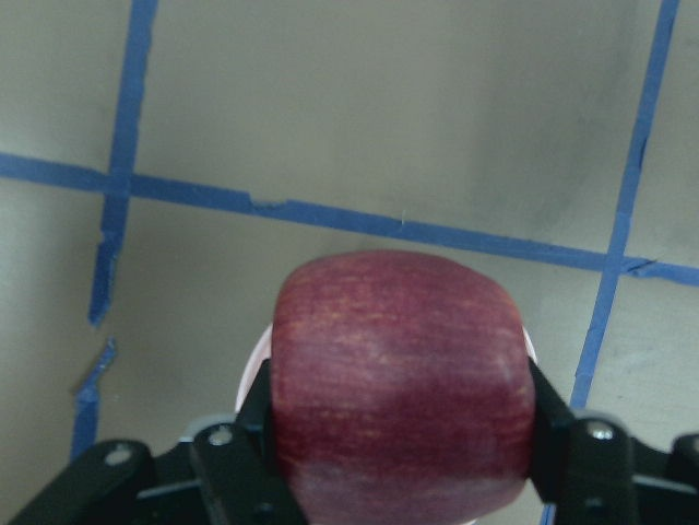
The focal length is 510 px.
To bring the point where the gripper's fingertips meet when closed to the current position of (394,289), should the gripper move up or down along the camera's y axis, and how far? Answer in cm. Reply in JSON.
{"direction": "up", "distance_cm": 3.1}

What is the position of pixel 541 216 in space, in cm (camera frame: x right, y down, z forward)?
(9.2, -2.2, 25.6)

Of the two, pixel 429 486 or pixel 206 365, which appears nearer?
pixel 429 486

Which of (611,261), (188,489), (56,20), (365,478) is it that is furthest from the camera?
(611,261)

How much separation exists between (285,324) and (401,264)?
37 mm

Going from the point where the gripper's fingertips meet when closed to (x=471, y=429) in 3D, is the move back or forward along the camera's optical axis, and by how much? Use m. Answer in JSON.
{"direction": "back", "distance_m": 0.031}

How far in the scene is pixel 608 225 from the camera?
10.42 inches

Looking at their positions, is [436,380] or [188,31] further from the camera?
[188,31]

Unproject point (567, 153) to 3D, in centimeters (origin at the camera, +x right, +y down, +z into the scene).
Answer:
(10.4, -5.3, 25.4)

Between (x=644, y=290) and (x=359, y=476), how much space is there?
0.217 metres

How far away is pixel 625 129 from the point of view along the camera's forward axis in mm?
259

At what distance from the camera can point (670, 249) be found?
27.4 cm

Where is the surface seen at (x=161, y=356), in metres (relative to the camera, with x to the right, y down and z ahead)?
(-0.089, 0.043, 0.230)

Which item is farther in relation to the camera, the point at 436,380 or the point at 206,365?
the point at 206,365

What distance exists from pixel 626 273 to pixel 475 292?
6.52 inches

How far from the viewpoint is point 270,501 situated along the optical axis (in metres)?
0.090

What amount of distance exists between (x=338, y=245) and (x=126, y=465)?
0.150 m

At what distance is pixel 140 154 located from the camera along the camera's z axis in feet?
0.710

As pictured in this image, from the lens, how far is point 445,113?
0.240 metres

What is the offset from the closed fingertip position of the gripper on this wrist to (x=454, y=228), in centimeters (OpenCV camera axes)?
(3.5, -5.4, 8.9)

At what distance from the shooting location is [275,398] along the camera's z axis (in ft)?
0.436

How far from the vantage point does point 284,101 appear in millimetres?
225

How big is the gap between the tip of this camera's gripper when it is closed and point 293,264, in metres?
0.095

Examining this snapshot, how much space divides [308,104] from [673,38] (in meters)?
0.189

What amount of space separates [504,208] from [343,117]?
90 mm

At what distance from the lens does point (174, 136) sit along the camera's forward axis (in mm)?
218

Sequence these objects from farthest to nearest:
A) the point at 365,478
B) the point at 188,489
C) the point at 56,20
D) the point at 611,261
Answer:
1. the point at 611,261
2. the point at 56,20
3. the point at 365,478
4. the point at 188,489
